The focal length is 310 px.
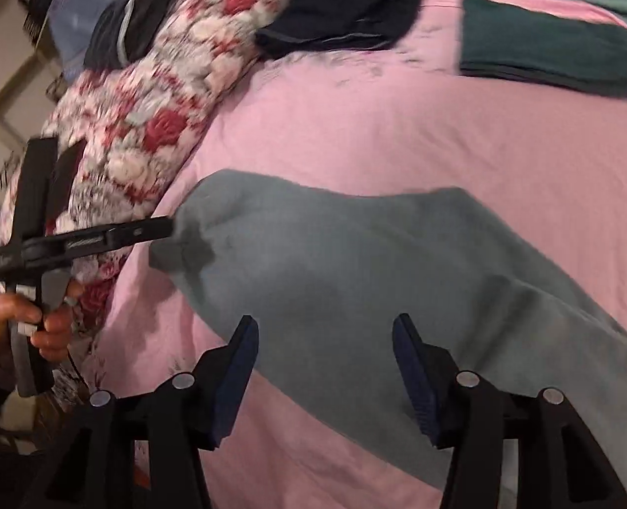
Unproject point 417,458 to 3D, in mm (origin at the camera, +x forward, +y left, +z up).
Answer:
(140, -58, -119)

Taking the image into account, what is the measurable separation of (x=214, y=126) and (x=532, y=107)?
41.1 centimetres

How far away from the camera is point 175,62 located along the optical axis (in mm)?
352

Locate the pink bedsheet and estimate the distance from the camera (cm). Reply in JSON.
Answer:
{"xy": [381, 129], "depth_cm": 27.7}

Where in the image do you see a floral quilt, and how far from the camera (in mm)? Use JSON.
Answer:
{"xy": [158, 85], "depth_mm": 344}

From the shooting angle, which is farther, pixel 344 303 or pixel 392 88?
pixel 392 88

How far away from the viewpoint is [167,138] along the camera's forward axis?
14.33 inches

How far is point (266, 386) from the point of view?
200 millimetres

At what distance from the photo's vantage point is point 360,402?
0.171 m

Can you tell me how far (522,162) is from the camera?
203 mm

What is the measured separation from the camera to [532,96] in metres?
0.222

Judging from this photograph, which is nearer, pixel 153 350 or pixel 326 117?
pixel 153 350

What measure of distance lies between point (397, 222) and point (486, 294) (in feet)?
0.269

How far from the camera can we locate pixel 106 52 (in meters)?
0.364

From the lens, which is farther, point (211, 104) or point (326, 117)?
point (211, 104)

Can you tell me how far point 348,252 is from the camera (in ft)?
0.722

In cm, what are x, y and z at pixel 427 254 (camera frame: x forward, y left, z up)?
(19.5, -7.6, 0.0)

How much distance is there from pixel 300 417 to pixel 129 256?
313 millimetres

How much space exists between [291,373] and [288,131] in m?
0.259
